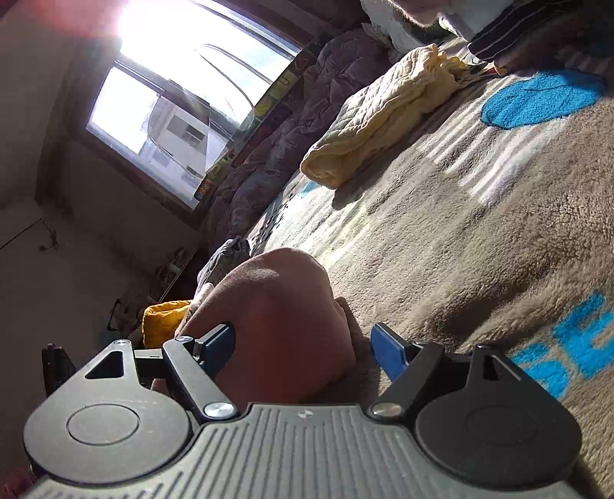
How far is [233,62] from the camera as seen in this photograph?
140.9 centimetres

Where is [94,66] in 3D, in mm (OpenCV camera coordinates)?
(-1615, -1495, 1386)

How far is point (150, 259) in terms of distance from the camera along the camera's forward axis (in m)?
2.154

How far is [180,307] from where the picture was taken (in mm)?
685

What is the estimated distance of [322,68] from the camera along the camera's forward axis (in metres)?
1.245

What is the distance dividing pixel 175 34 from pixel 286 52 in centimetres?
81.1

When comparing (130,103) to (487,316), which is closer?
(487,316)

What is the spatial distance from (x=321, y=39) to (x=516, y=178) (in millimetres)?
1668

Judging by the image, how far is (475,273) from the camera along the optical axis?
0.116 metres

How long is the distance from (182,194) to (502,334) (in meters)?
2.131

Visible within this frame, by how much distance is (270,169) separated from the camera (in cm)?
141.5

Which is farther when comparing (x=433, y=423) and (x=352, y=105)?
(x=352, y=105)

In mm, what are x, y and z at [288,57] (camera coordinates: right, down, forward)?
(-81, -1227, 1422)

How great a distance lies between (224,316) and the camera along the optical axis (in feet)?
0.446

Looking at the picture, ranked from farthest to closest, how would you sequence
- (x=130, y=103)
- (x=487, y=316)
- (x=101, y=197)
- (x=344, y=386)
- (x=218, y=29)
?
(x=101, y=197) → (x=130, y=103) → (x=218, y=29) → (x=344, y=386) → (x=487, y=316)

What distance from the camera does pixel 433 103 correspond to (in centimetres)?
27.5

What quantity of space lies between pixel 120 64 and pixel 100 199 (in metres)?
1.114

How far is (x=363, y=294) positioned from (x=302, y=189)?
60.6cm

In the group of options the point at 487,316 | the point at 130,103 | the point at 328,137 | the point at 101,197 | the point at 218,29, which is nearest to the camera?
the point at 487,316

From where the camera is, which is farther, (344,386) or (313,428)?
(344,386)

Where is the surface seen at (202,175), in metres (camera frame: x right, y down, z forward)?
(-0.672, -0.565, 1.805)

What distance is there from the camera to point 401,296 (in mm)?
158

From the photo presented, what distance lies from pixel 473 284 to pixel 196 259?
2091 mm
